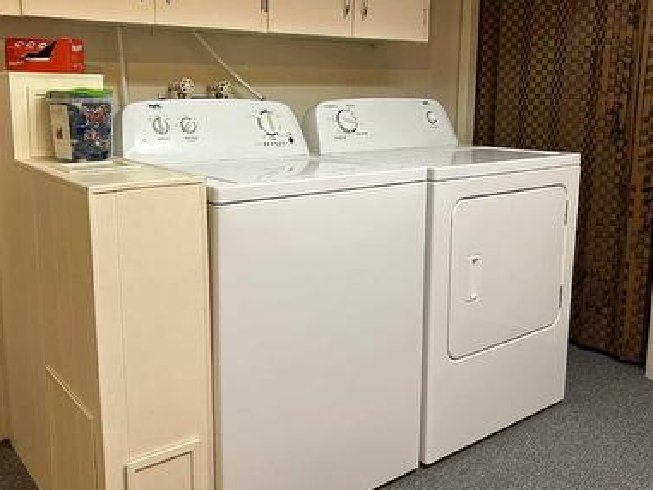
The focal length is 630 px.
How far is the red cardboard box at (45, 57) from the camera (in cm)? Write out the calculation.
Edges: (4, 54), (85, 55)
Actual size ≈ 22.2 cm
Size in pixels = √((85 − 4)² + (55 − 54)²) = 81 px
Distance from the camera = focal length × actual size ÷ size in pixels = 630 × 22.2 ÷ 81 = 172.7 cm
